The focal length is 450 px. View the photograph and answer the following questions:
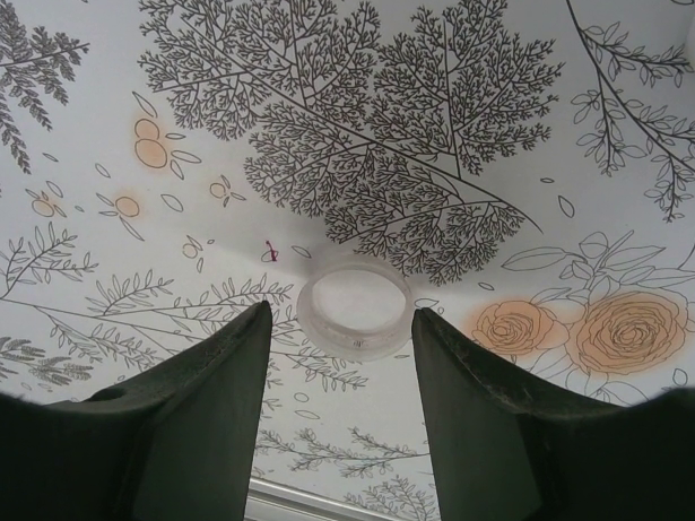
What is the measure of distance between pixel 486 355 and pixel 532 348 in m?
0.082

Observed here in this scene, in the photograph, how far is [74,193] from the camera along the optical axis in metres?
0.158

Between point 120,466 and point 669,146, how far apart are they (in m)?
0.152

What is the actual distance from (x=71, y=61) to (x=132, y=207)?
4.9 cm

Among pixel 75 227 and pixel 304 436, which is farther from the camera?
pixel 304 436

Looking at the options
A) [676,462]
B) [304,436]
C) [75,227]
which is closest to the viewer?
[676,462]

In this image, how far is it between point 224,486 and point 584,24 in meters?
0.141

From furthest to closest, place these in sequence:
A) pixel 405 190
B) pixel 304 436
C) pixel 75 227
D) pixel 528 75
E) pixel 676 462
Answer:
pixel 304 436, pixel 75 227, pixel 405 190, pixel 528 75, pixel 676 462

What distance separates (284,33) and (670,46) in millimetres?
102

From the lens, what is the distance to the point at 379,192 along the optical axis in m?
0.144

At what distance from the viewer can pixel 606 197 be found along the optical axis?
13.6 centimetres

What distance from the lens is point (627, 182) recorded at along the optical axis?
5.25 inches

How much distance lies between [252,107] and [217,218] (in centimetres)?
4.2

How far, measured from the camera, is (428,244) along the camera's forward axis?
152 millimetres

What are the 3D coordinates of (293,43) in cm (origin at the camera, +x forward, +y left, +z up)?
(12.4, 1.5, 6.1)

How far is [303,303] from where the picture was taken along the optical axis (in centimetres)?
17.1

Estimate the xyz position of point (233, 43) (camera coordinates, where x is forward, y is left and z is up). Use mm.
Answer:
(126, 33, 62)

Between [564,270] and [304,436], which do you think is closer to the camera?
[564,270]

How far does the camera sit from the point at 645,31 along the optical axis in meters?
0.113

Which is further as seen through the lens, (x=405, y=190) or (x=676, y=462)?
(x=405, y=190)

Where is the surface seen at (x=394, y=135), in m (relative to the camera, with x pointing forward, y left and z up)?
(0.134, -0.014, 0.038)

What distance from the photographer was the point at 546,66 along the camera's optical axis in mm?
120

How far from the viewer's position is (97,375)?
0.207 metres
